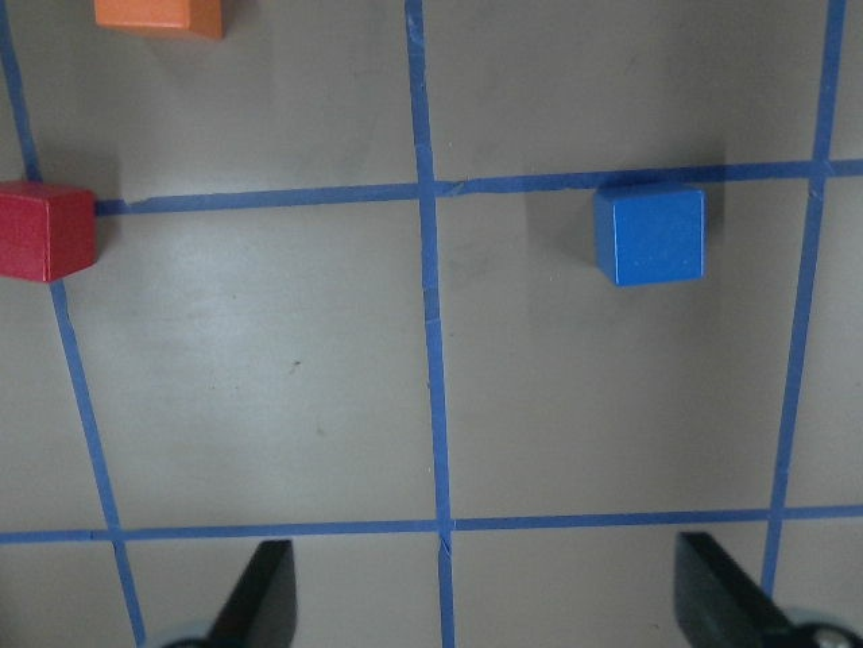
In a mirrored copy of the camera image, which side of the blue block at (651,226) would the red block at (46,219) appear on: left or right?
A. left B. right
B. right

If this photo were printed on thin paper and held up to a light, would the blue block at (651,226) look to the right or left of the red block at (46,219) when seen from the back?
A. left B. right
A. left

